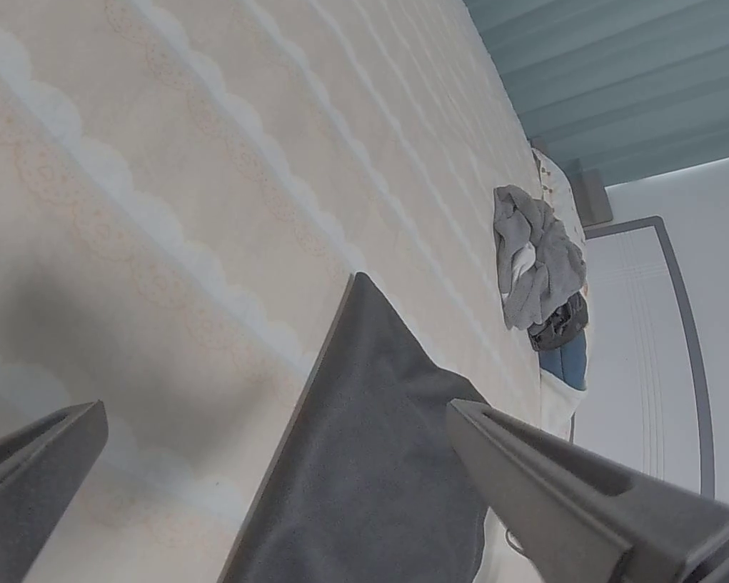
(1) How far away from the viewer does point (x=387, y=386) sit (cm)? Roughly is fine.
Solution: I'd estimate 24 cm.
(2) Any idea how far point (x=529, y=157) is from point (x=26, y=349) (cm)? Roughly is fine.
Solution: Looks like 137 cm.
(3) Depth to point (x=530, y=334), please. Answer in cm. Roughly is fine.
Solution: Maybe 71 cm.
(4) Give me the depth of point (x=26, y=349). Answer in cm. Roughly is fine.
Solution: Point (x=26, y=349) sits about 8 cm away.
(5) Do you think point (x=41, y=469) or point (x=529, y=157) is closer to the camera?
Solution: That would be point (x=41, y=469).
(6) Please report how much more distance separates the camera from point (x=461, y=268) than from point (x=159, y=179). Answer in cm. Roughly is fine.
Solution: Just about 28 cm.
(7) How far are point (x=387, y=386) and point (x=159, y=179) from each other (cm)? Roughly is fine.
Solution: 18 cm
